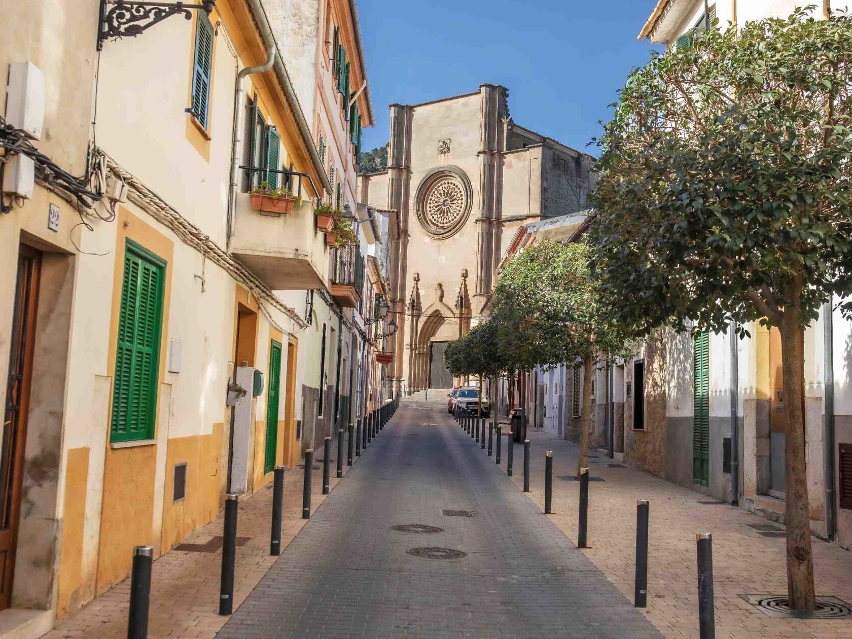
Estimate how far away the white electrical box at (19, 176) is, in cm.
510.9
